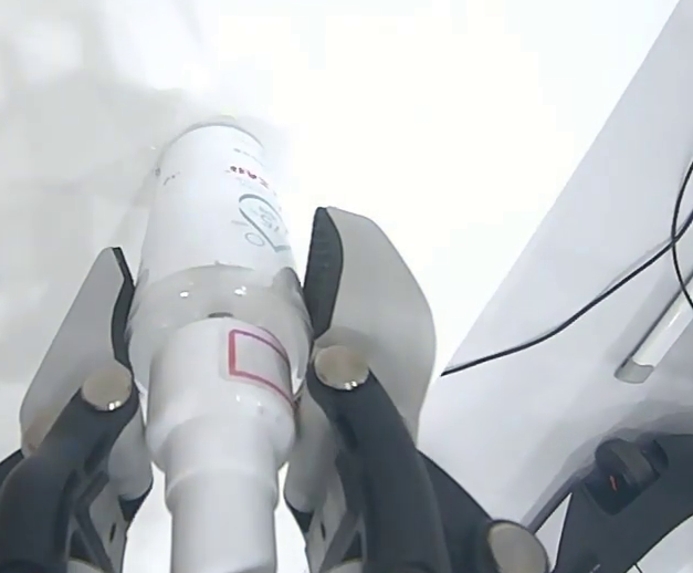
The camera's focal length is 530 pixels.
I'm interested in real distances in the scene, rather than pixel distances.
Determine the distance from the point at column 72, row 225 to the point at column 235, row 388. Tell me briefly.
Best guess: 12.9 cm.
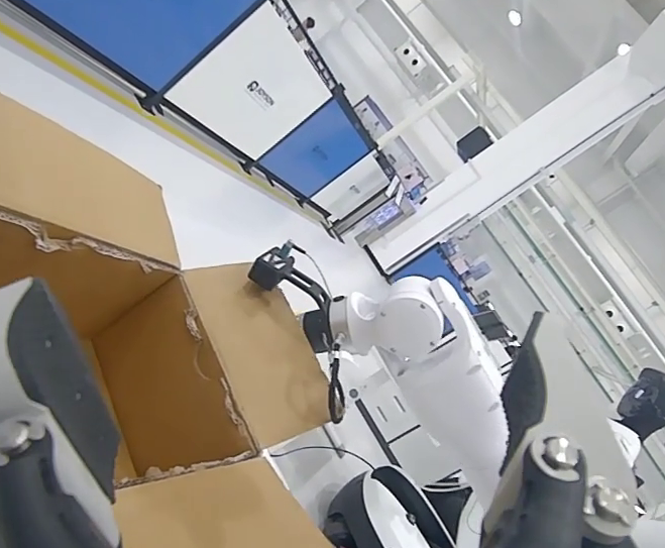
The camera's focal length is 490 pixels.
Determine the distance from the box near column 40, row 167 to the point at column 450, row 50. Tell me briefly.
Best guess: 849.1 cm.
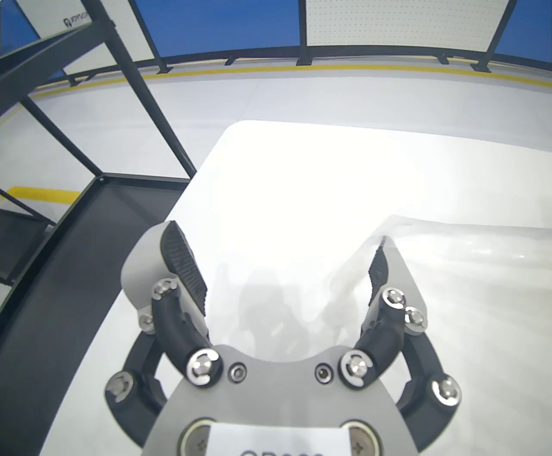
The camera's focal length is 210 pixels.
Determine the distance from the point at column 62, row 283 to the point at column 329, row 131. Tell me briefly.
Best guess: 66.6 cm.
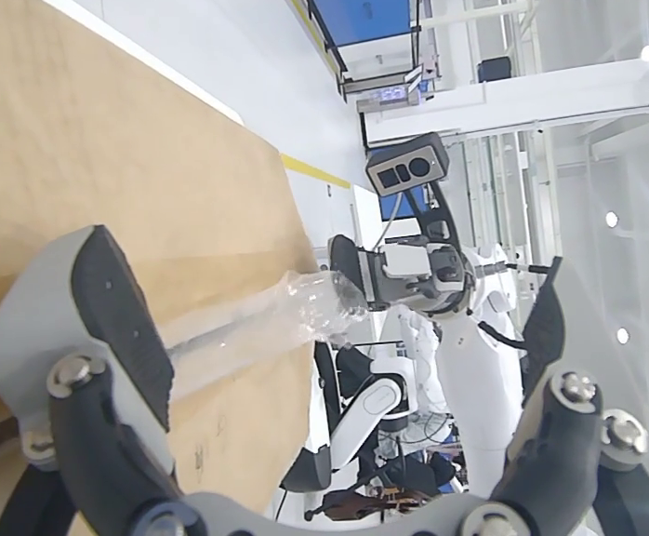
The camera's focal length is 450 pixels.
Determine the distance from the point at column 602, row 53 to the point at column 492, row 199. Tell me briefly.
Best guess: 254.2 cm.
